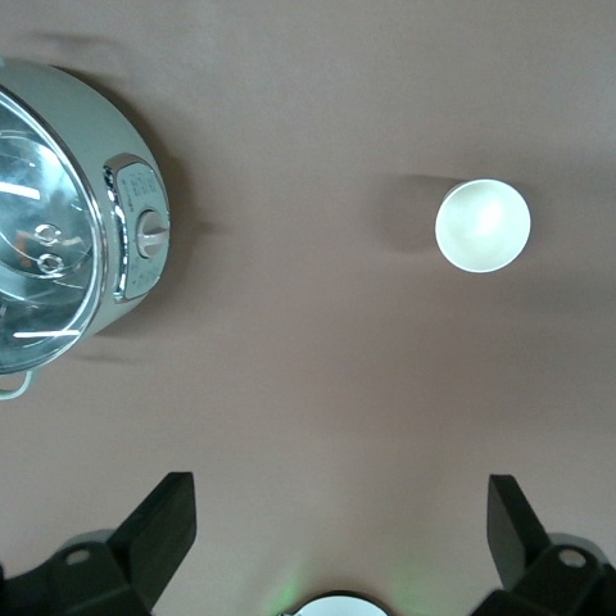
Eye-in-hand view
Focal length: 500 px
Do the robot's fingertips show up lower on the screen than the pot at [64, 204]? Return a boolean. True
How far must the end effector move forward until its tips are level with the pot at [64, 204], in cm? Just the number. 29.2
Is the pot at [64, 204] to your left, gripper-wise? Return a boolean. True
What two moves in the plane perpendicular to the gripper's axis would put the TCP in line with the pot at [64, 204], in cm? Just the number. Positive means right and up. -26.7, 13.5
